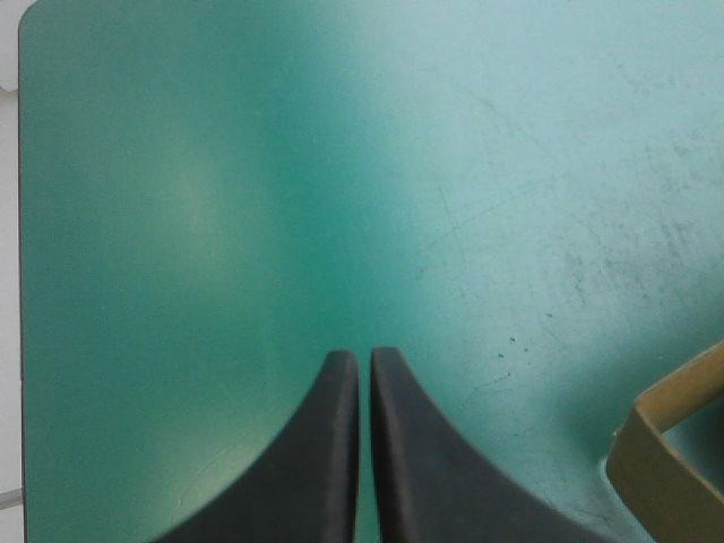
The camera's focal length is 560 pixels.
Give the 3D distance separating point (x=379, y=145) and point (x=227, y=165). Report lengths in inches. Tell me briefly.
Somewhere around 5.1 inches.
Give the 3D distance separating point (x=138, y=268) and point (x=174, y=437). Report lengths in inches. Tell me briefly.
Somewhere around 5.4 inches.
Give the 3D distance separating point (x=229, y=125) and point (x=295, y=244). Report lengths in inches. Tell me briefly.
Somewhere around 5.0 inches.
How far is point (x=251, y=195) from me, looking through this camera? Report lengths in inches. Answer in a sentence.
I'd estimate 17.9 inches.
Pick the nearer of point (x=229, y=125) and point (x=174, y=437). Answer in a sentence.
The nearer one is point (x=174, y=437).
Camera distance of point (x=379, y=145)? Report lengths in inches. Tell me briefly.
Around 17.5 inches.
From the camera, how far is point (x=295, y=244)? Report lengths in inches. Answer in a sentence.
The camera is 17.1 inches from point (x=295, y=244).
